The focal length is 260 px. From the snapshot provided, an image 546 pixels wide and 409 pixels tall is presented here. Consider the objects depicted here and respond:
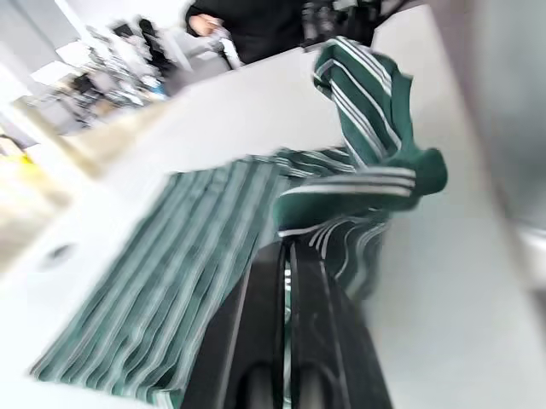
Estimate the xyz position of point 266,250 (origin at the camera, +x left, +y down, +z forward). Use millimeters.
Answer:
(4, 9, 82)

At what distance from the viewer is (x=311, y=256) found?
7.7 centimetres

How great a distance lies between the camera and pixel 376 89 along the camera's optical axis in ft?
0.423

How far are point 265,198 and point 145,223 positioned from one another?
180 mm

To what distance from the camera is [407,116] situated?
0.406 feet

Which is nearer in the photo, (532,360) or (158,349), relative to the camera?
(532,360)

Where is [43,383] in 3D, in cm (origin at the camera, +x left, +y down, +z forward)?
(22.0, 15.1, 23.6)

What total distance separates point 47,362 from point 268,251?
308 millimetres

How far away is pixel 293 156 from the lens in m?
0.330

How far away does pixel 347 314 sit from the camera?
0.061 m

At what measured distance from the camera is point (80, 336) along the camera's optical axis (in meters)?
0.256

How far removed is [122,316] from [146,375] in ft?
0.246

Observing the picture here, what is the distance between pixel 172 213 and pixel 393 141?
0.981ft

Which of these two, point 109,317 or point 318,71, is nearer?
point 318,71

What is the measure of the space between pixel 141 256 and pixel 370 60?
302 millimetres

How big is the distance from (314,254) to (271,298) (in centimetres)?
2.1

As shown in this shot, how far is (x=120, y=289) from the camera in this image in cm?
28.2

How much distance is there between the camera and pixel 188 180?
15.44 inches

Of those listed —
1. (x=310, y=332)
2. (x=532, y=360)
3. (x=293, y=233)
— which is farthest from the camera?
(x=532, y=360)

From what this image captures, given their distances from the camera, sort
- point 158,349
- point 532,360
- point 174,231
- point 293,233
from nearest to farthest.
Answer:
point 293,233, point 532,360, point 158,349, point 174,231

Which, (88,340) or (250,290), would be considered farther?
(88,340)

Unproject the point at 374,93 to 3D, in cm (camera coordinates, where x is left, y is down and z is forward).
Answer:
(-4.8, -6.4, 13.0)

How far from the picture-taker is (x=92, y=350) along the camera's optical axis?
23.9 cm
